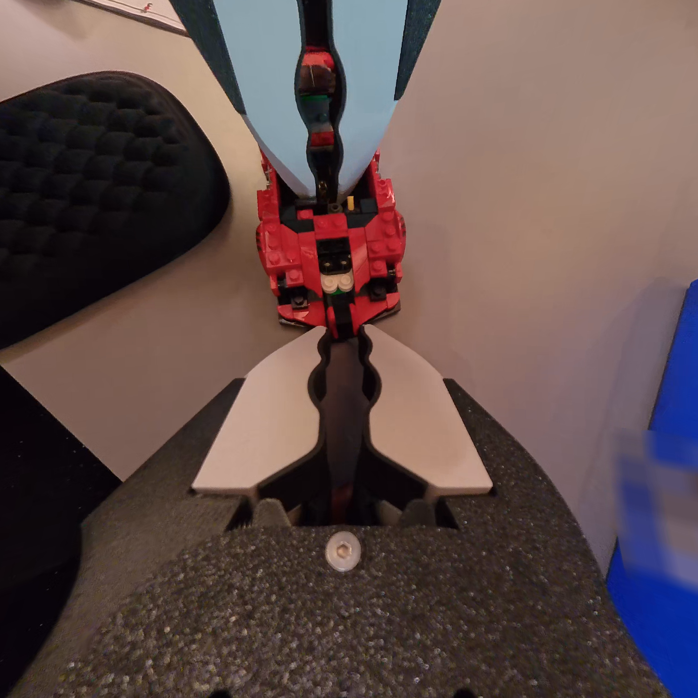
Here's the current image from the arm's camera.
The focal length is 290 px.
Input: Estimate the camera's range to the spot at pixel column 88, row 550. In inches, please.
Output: 5.5 in
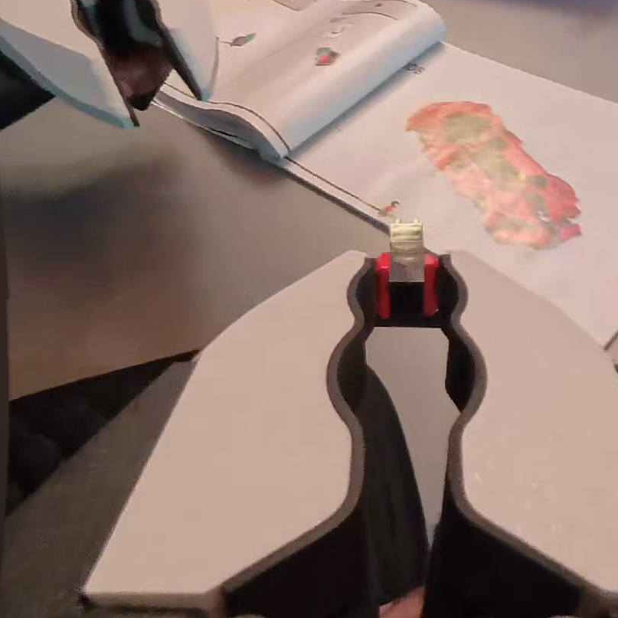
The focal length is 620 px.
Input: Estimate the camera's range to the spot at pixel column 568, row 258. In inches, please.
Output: 9.2 in
